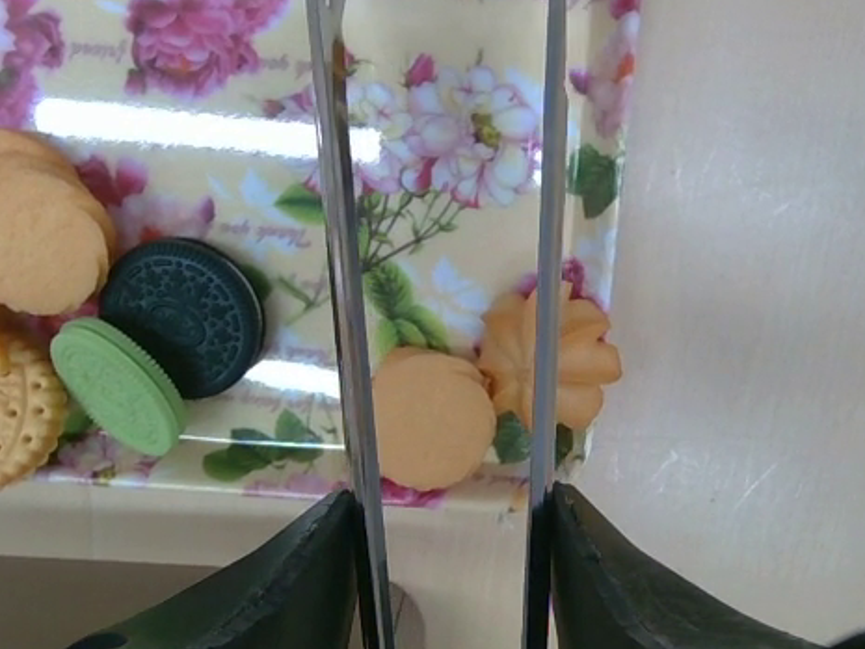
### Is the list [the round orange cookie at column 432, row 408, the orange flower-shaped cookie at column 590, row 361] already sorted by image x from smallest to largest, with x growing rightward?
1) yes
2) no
1

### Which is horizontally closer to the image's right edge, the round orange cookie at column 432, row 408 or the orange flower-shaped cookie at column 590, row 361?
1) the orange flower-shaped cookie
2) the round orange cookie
1

